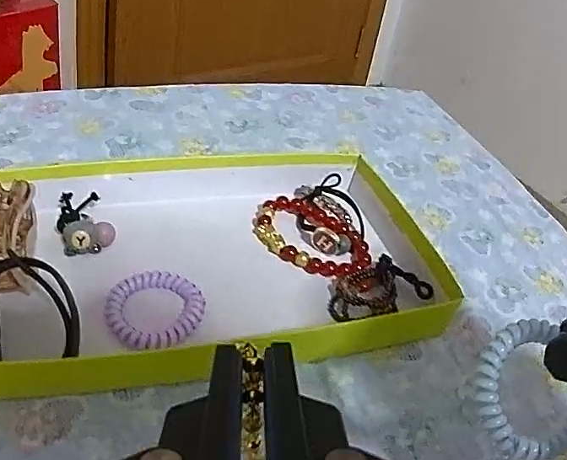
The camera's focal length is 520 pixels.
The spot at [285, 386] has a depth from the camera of 100 mm.
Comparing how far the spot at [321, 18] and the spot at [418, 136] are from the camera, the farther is the spot at [321, 18].
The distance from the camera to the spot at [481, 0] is 1248 mm.
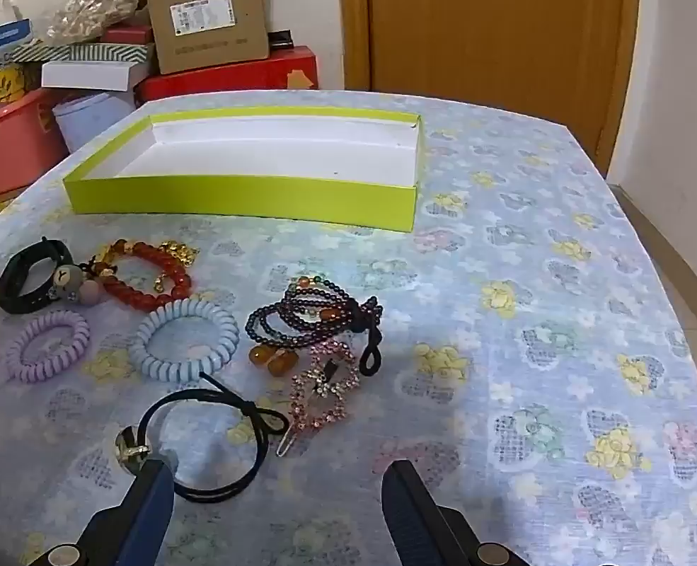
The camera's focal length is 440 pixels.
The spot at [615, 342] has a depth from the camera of 222 mm.
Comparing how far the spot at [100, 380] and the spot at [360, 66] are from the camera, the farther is the spot at [360, 66].
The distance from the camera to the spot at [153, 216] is 311 mm.
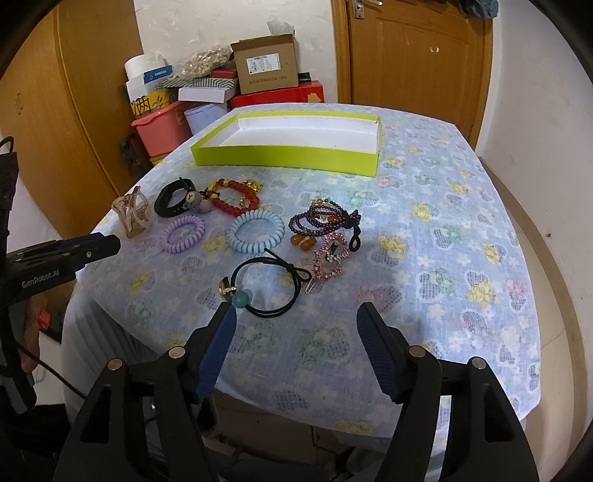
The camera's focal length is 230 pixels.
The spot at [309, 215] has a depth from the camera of 219 mm.
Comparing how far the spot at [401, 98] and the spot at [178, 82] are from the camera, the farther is the spot at [401, 98].
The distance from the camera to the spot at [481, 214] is 208 mm.
